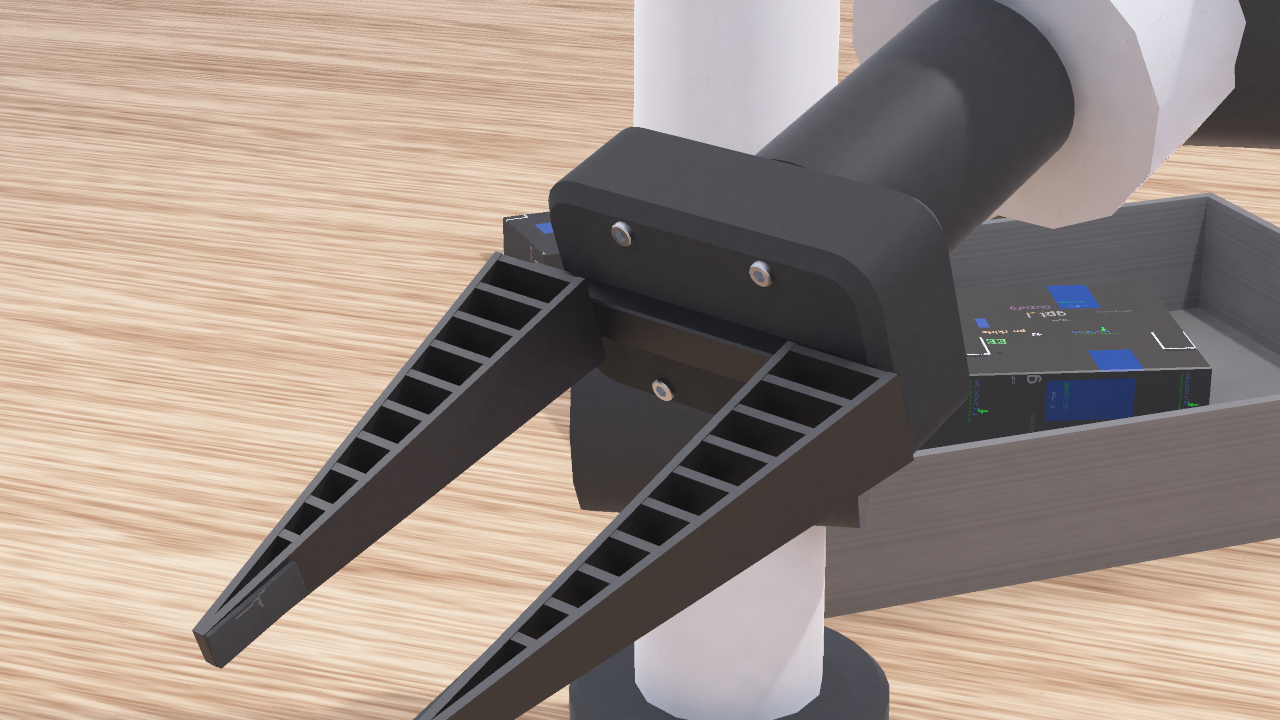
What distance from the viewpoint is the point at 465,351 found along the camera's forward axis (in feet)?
1.494

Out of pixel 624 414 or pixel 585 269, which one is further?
pixel 624 414

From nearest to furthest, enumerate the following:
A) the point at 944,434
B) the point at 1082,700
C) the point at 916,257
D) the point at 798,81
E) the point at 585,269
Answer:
the point at 916,257
the point at 585,269
the point at 798,81
the point at 1082,700
the point at 944,434

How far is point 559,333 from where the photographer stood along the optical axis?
0.462m

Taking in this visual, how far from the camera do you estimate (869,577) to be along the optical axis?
3.644 feet

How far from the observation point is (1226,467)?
115.9 cm

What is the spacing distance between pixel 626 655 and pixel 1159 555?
0.999 feet

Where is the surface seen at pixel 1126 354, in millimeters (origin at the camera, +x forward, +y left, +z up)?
(1247, -253, 3)

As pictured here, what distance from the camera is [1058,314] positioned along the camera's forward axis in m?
1.304

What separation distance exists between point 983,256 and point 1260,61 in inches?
35.87

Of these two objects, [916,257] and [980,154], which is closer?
[916,257]

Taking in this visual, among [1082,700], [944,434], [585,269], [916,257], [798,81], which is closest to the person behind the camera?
[916,257]

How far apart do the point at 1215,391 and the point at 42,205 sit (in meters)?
0.840

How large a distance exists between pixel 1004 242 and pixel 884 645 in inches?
15.90

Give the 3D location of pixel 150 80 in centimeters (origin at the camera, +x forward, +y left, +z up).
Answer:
(203.0, 41.5, 23.7)

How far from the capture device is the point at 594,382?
2.948ft

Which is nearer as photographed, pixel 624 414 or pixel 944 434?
pixel 624 414

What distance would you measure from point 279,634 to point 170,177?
0.740m

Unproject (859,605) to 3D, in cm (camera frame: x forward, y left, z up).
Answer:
(111.4, -10.2, -11.4)

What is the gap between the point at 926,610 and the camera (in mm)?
1117

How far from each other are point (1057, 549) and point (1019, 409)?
111 mm

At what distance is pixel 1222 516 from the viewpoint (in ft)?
3.835

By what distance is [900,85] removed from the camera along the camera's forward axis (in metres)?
0.476
